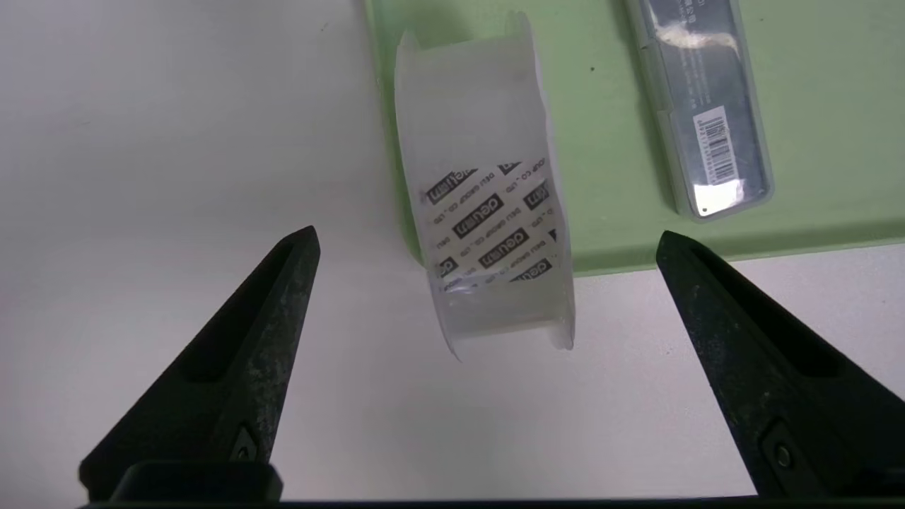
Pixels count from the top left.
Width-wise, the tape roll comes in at 34mm.
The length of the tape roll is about 78mm.
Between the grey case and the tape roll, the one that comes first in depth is the tape roll.
